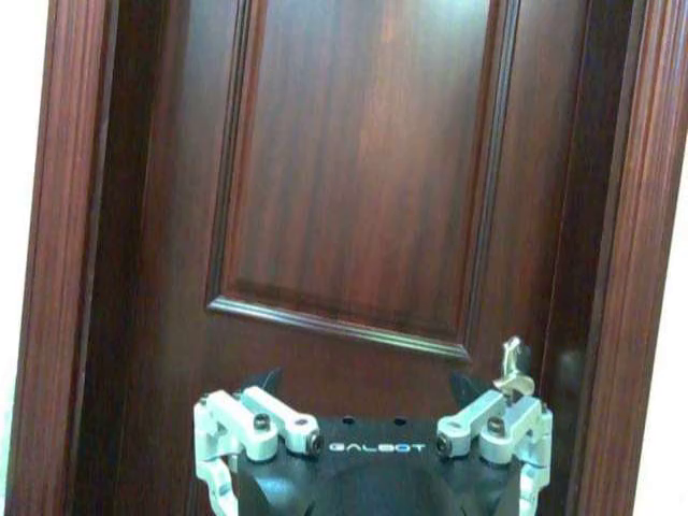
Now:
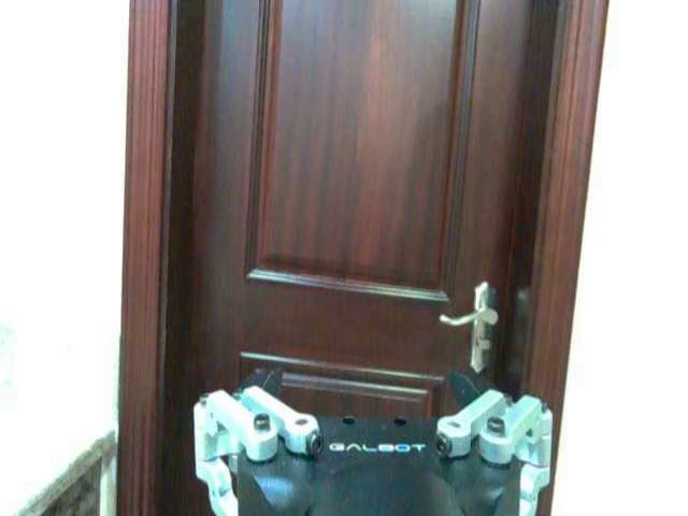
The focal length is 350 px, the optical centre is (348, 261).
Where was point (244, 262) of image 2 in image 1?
[205, 288]
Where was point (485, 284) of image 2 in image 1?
[517, 342]
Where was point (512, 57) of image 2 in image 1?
[559, 55]
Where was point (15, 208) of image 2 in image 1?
out of view
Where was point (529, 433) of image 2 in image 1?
on the gripper
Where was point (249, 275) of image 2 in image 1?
[212, 305]
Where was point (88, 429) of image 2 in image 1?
out of view
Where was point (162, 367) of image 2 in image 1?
[78, 427]
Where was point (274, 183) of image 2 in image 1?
[250, 190]
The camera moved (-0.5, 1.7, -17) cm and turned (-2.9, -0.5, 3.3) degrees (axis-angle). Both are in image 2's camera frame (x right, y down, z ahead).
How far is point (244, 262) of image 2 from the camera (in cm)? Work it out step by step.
Match in image 1: (205, 288)
Lens distortion: small
Without the rotation = (205, 288) rotated by (2.9, 0.5, -3.3) degrees = (210, 278)
Parallax in x = 210 - 244 = -34 px
Pixels from centre = 210 - 348 = -138 px
Depth = (focal length * move right - pixels from centre * move ahead) / parallax = (350 * (-0.5) - (-138) * (-17)) / (-34) = (-175 - 2346) / (-34) = -2521 / (-34) = 74.1 cm
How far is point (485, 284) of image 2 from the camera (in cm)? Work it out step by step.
Match in image 1: (517, 342)
Lens distortion: small, but non-square pixels can throw off triangulation
Depth: about 74.4 cm
